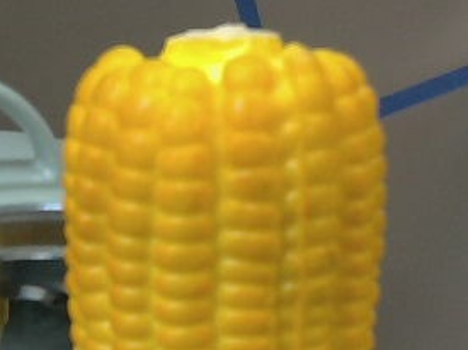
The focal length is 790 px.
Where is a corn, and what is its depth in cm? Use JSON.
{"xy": [225, 169], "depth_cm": 10.3}
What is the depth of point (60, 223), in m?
0.23
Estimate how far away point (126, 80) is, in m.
0.11
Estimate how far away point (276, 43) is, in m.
0.12
